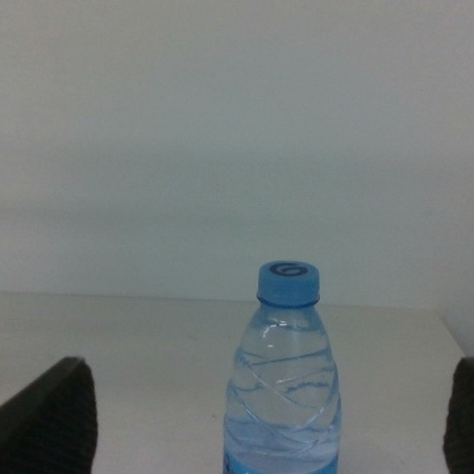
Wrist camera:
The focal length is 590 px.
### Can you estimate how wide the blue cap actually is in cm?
~3.0 cm

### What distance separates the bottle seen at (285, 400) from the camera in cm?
~29.9 cm

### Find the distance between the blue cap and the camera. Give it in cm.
~29.9 cm

